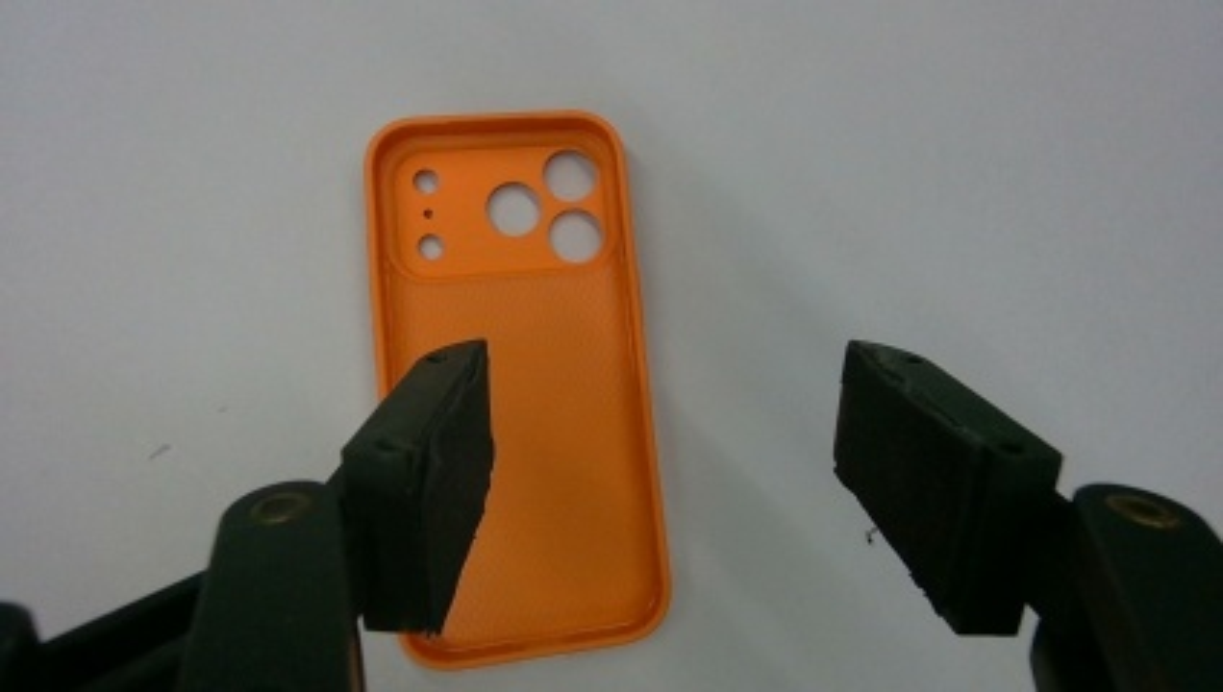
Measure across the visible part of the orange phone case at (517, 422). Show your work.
Real span ≈ 15.4 cm
Edge pixels: (490, 118), (539, 652)
Span in pixels = √((539 − 490)² + (652 − 118)²) = 536 px
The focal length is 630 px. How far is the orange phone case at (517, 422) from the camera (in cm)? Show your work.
Depth = focal length × real span ÷ span in pixels = 630 × 15.4 ÷ 536 = 18.1 cm
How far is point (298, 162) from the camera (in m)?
0.19
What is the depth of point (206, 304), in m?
0.18
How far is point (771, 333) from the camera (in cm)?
19.8
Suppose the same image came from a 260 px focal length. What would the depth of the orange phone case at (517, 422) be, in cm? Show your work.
Depth = focal length × real span ÷ span in pixels = 260 × 15.4 ÷ 536 = 7.5 cm
